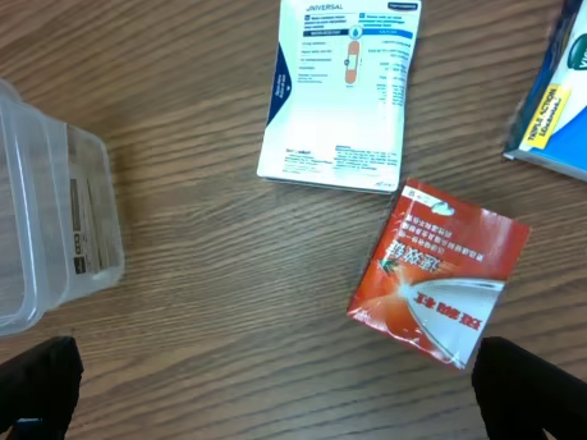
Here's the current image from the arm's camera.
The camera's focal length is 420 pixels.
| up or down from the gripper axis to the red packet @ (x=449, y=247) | down |
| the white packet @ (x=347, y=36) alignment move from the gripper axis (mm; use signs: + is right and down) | +42, -62 |
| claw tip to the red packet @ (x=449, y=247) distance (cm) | 16.6 |
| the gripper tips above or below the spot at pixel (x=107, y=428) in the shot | above |
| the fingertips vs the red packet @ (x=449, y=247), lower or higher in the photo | lower |
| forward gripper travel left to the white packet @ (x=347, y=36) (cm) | 18.3 |
